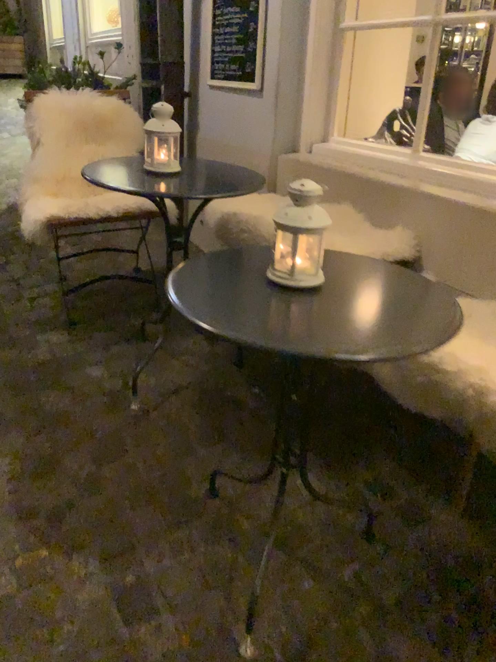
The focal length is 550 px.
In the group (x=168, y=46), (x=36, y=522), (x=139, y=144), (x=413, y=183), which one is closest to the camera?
(x=36, y=522)

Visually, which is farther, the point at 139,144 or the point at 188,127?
the point at 188,127

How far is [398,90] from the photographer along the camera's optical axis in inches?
103

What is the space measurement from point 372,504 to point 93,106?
199cm

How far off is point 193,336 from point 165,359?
0.75 ft

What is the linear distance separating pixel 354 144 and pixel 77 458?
1651 millimetres

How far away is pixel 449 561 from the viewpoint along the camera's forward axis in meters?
1.43

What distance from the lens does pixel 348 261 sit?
133cm

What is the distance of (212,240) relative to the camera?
79.1 inches

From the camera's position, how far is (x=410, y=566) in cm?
142

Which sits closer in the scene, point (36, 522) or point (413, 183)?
point (36, 522)

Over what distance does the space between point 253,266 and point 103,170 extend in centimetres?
75

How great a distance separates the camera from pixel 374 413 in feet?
6.30

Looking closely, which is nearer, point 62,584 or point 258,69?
point 62,584

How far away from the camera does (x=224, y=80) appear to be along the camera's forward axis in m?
2.72

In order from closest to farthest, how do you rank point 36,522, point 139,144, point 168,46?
point 36,522, point 139,144, point 168,46

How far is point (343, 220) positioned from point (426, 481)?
0.95m

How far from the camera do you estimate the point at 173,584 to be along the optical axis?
4.42 feet

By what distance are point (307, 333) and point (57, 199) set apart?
1.72 metres

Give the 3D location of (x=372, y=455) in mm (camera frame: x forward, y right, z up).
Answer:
(1747, 398, -418)

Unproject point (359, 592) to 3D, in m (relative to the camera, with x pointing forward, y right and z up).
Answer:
(1.36, 0.28, -0.66)

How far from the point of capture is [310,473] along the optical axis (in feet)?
5.49

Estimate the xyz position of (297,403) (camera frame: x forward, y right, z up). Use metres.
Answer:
(1.26, 0.12, -0.18)
